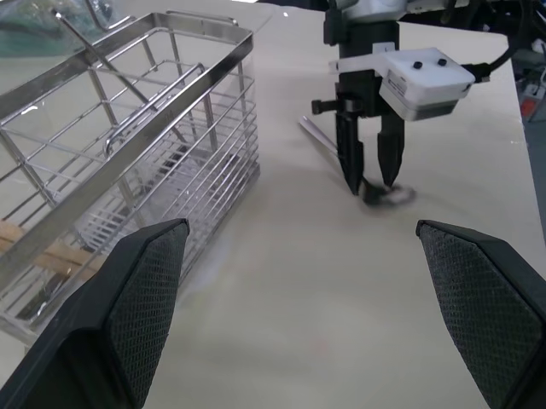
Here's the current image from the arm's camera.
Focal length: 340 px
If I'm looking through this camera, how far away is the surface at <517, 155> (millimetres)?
338 mm
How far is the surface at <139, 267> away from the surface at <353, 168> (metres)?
0.238 m
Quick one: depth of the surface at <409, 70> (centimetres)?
20.3 cm
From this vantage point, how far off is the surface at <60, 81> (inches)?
7.9 in
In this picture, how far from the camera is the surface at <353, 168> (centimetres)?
28.2 cm
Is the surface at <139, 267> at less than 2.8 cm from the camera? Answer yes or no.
No
